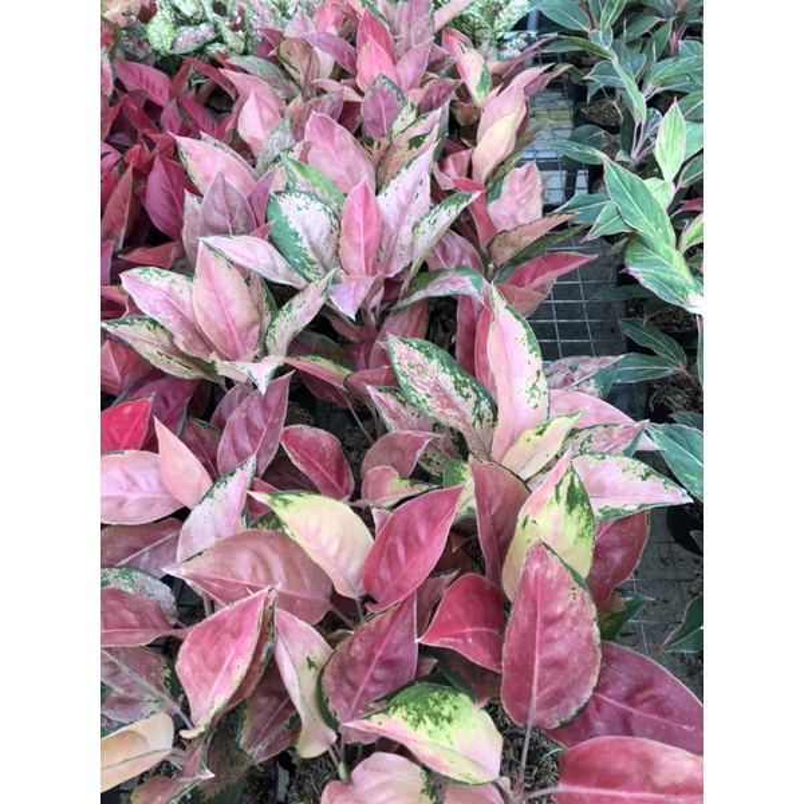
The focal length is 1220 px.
What's the camera's distance to the green leaf located at column 638, row 204? (Unit: metres) Answer: 1.47m
Need depth of the plant stem located at column 523, row 763 from the camera. (Unit: metres) Answer: 1.06m
pixel column 161, row 346 or the pink leaf located at column 550, row 643 nearer to camera Answer: the pink leaf located at column 550, row 643
